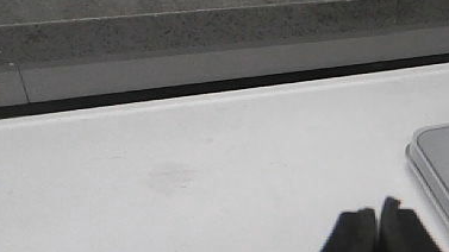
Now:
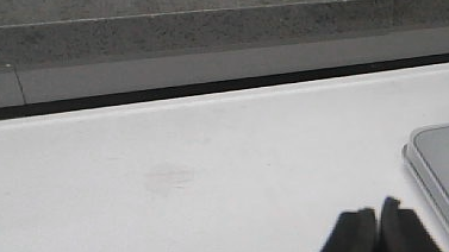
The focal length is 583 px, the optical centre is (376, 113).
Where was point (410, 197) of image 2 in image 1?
[412, 197]
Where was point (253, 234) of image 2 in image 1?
[255, 233]
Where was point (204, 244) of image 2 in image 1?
[207, 243]
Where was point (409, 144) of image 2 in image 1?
[412, 143]
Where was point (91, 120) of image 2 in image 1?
[94, 119]
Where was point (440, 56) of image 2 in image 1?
[442, 56]
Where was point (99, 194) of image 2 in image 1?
[102, 193]
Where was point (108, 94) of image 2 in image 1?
[111, 93]
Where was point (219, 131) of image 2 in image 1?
[222, 130]
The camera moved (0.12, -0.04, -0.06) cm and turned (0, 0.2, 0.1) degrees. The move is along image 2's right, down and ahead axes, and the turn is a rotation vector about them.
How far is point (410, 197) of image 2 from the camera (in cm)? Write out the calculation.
In image 1: (412, 197)
Lens distortion: small
Corrected for the turn = (412, 197) rotated by (0, -0.2, -0.1) degrees = (410, 197)
Parallax in x = 410 - 410 = 0 px, too small to triangulate
Depth ≈ 50.3 cm
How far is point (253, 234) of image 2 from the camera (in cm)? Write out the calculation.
In image 1: (255, 233)
Lens distortion: small
Corrected for the turn = (255, 233) rotated by (0, -0.2, -0.1) degrees = (253, 233)
Parallax in y = 233 - 234 = -1 px, too small to triangulate
Depth ≈ 45.8 cm
